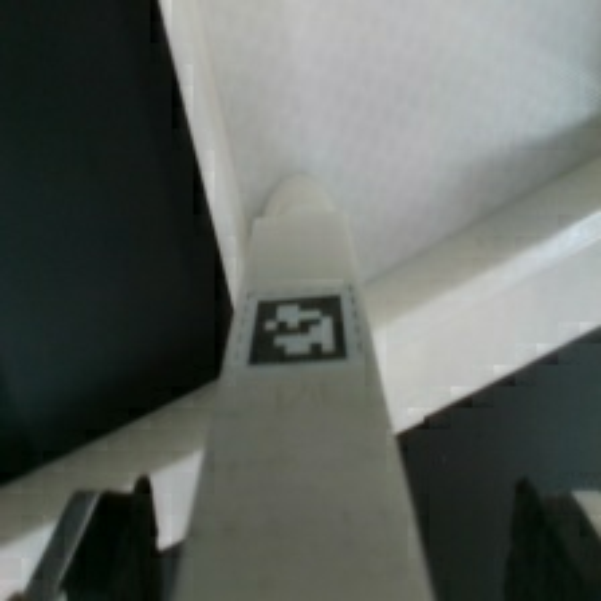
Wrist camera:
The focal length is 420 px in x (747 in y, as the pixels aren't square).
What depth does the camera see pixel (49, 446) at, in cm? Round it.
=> about 20 cm
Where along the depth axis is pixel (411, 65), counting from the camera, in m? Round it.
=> about 0.17 m
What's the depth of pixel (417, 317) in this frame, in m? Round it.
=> about 0.16 m
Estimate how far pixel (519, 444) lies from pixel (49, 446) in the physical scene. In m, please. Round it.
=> about 0.22 m
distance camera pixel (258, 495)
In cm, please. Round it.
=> about 6 cm
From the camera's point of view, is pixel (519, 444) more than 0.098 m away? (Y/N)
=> Y
